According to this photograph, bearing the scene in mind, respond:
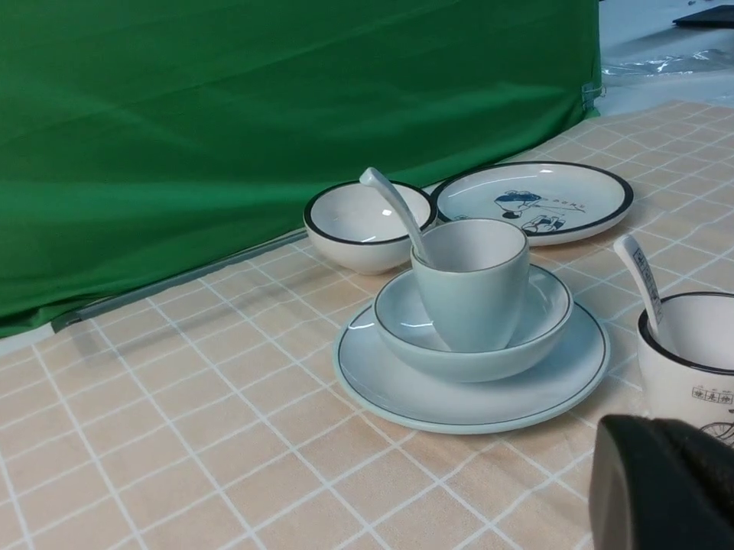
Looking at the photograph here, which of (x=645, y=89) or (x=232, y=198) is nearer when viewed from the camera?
(x=232, y=198)

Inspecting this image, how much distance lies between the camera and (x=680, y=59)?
117.5cm

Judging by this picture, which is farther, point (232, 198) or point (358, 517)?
point (232, 198)

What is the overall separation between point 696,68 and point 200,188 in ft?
2.850

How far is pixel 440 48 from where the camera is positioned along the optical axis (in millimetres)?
741

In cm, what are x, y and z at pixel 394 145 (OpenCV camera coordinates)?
(3.0, -14.0, 74.6)

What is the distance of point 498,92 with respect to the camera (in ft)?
2.635

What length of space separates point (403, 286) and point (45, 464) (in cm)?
25.1

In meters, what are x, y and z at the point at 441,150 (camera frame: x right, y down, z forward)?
(0.084, -0.141, 0.781)

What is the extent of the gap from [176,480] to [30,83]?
0.338m

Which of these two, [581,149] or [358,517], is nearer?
[358,517]

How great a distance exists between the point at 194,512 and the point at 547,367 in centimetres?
22.8

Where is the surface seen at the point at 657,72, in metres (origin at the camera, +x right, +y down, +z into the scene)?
(0.471, -0.329, 1.114)

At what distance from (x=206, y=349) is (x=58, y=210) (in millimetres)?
182

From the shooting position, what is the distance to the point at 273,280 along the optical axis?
0.607m

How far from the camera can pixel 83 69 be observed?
0.563m

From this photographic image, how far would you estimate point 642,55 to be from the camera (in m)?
1.227

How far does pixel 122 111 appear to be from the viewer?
1.931 ft

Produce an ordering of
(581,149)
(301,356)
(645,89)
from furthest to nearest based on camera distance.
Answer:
(645,89)
(581,149)
(301,356)

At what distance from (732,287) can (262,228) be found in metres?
0.416

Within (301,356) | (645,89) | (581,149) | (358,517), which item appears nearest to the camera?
(358,517)

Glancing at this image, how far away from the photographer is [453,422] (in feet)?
1.309

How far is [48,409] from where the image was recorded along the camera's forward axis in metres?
0.478
